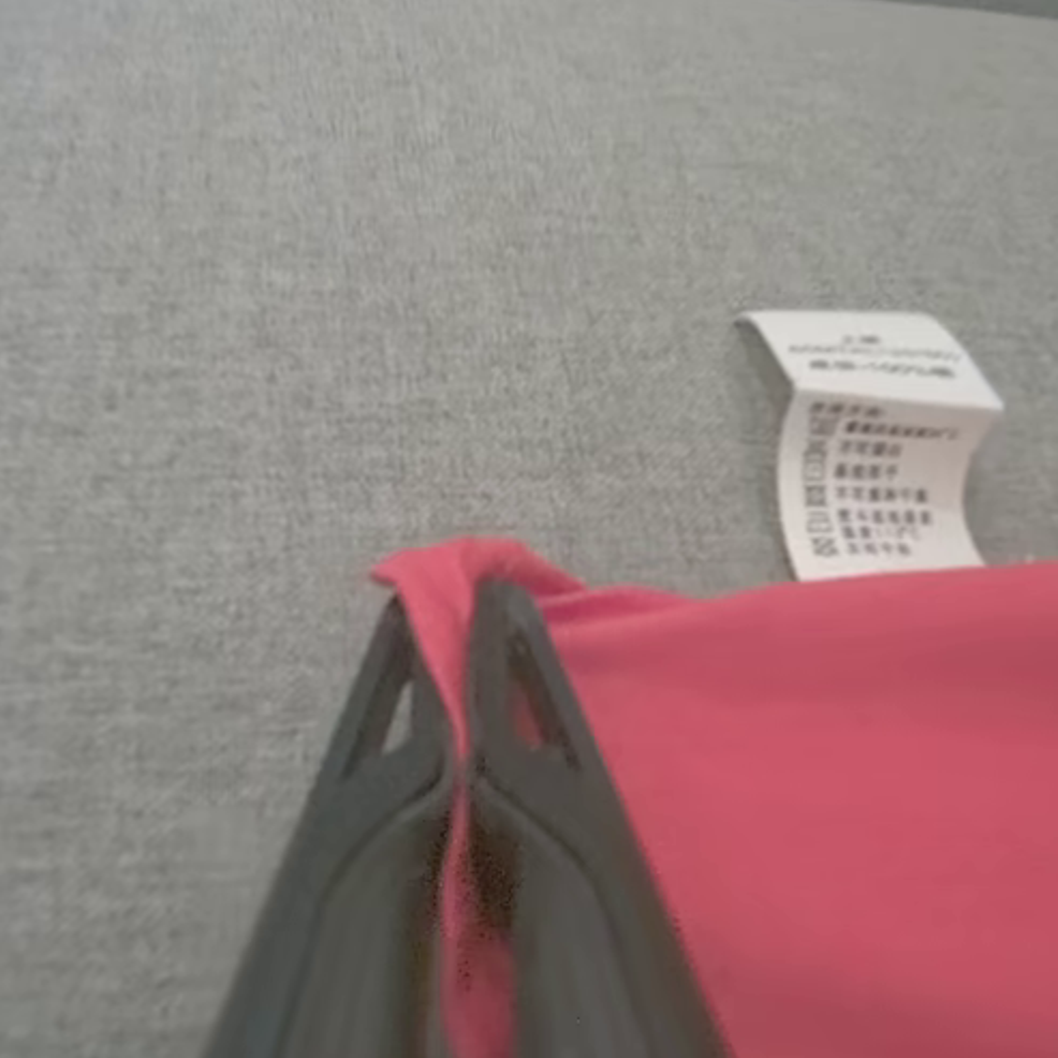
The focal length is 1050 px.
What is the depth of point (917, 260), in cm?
16.4
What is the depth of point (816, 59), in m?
0.206
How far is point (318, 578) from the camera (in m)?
0.119
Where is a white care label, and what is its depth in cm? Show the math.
Pixel: (891, 417)
Opposite edges: (780, 446), (987, 428)
Span in the image = √((987 - 780)² + (446 - 428)²) = 208 px
Real span ≈ 2.7 cm
Distance from the camera = focal length · real span / span in the image = 1050 · 2.7 / 208 = 13.6 cm
